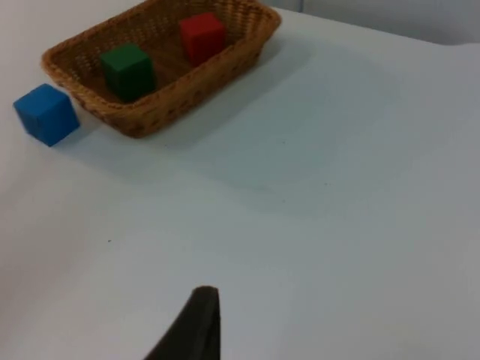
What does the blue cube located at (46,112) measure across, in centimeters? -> About 6.8 centimeters across.
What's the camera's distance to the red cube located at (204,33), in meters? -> Approximately 0.621 meters.
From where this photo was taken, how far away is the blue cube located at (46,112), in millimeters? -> Maybe 547 millimeters.
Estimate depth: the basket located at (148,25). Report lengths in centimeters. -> I'd estimate 68.3 centimeters.
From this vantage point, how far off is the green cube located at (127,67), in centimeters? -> The depth is 57.4 centimeters.
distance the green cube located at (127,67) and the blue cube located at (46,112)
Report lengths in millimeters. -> I'd say 112 millimeters.
